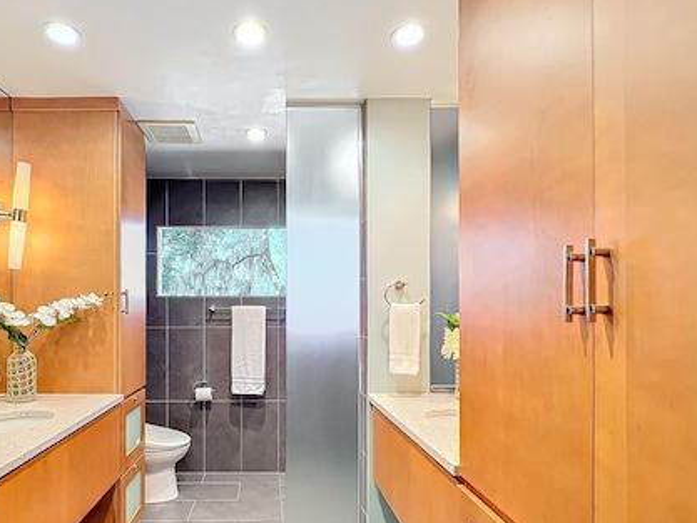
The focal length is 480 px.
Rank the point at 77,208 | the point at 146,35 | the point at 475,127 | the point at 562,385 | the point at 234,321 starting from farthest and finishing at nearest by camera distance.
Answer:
1. the point at 234,321
2. the point at 77,208
3. the point at 146,35
4. the point at 475,127
5. the point at 562,385

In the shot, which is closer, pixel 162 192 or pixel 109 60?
pixel 109 60

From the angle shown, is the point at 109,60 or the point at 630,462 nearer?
the point at 630,462

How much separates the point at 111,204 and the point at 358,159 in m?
1.27

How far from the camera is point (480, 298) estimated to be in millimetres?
1214

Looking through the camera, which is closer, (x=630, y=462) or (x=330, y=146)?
(x=630, y=462)

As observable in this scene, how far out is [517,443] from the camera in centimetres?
101

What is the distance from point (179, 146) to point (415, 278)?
1709 mm

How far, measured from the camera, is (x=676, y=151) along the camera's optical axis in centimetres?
68

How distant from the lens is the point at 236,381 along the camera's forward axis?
3.64m

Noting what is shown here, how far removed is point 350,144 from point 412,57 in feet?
1.87

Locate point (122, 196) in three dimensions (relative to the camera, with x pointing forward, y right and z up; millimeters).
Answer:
(2389, -1166, 333)

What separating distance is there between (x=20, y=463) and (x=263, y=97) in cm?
189

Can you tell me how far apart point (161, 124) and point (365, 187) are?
1.19 meters

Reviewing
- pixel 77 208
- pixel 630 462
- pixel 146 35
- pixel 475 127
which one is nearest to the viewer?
pixel 630 462

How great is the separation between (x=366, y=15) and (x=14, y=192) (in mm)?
1755

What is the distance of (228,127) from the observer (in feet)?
9.13

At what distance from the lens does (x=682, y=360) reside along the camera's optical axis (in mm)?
642

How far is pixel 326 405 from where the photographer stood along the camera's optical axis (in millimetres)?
2457

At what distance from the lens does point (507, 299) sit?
1085 mm

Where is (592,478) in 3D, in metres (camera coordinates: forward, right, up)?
(0.79, 0.37, -0.34)

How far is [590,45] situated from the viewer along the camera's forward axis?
0.86m

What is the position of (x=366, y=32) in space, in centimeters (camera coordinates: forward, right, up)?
(193, 5, 83)
